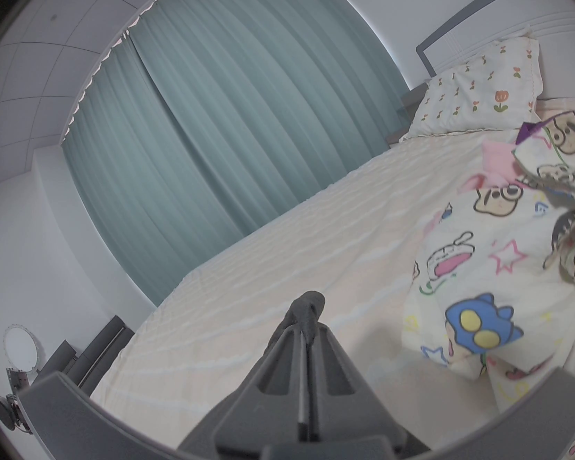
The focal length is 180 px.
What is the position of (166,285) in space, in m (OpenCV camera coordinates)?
(-1.368, 0.615, 1.784)

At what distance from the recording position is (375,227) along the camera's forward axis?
0.303 metres

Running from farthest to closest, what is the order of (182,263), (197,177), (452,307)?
(182,263) → (197,177) → (452,307)

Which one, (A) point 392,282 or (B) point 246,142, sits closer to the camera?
(A) point 392,282

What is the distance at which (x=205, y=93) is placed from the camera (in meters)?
1.060

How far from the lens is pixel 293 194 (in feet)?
4.183

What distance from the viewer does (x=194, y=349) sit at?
0.307m

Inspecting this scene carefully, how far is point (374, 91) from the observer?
0.990 metres

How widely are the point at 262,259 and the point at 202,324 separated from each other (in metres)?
0.244

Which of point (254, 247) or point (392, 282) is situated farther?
point (254, 247)

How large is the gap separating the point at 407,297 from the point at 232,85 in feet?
4.854

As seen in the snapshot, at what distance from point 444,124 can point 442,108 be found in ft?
0.365

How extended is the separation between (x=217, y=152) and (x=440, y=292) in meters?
1.417

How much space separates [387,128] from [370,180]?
887 millimetres

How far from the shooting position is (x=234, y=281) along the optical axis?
52.0 cm

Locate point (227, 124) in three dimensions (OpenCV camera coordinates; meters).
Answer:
(-0.434, -0.739, 1.140)

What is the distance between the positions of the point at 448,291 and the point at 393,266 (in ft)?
0.395

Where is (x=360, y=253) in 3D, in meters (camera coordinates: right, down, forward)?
(0.114, 0.038, 0.268)

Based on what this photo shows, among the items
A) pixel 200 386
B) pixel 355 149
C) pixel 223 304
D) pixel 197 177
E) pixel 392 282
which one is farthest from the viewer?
pixel 197 177

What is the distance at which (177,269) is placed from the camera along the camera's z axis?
1.674 metres

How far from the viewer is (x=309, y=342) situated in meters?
0.075

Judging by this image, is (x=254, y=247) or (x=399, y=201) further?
(x=254, y=247)

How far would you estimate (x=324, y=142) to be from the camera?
3.736ft
